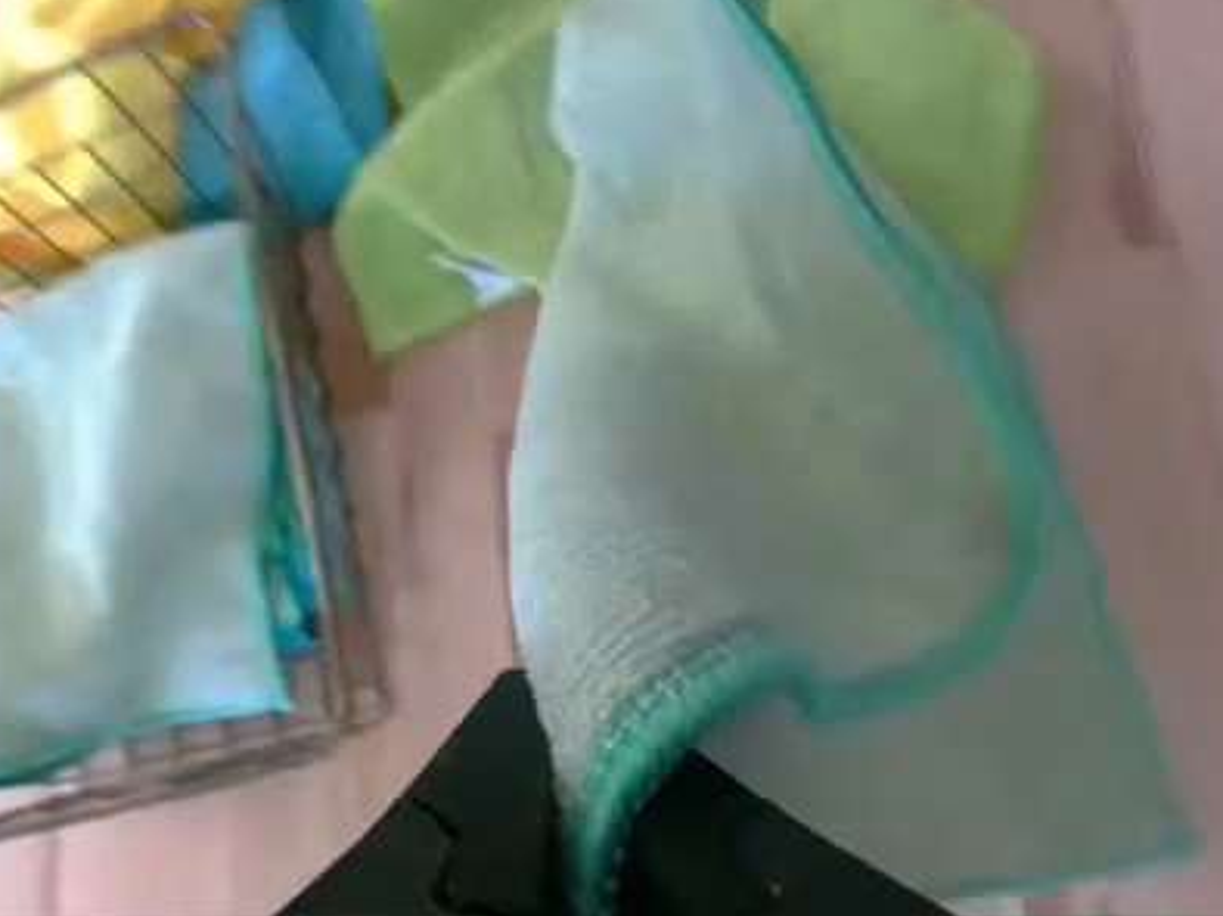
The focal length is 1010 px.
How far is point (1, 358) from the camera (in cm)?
46.0
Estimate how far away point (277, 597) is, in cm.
43.5
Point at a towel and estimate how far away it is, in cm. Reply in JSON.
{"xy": [113, 613], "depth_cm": 41.7}
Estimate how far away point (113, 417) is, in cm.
41.7
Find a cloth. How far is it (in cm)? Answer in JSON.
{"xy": [920, 69], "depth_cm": 37.7}
